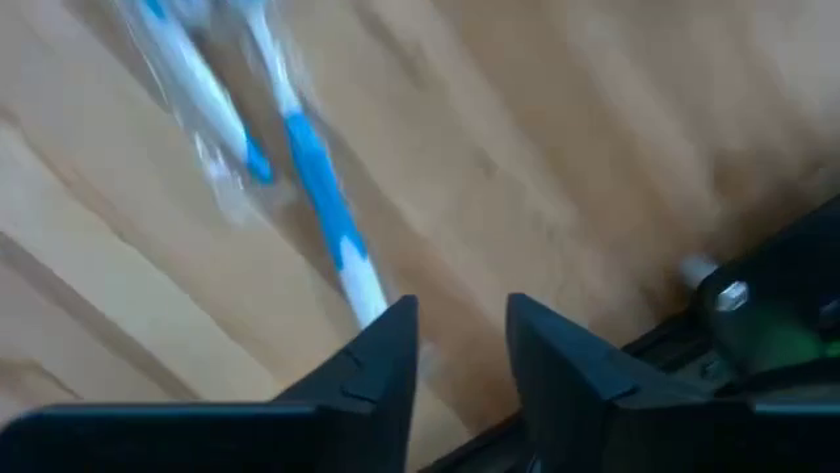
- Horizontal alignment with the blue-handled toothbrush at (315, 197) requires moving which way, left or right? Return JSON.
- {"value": "left"}
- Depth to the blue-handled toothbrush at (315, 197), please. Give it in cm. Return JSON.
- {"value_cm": 16.1}
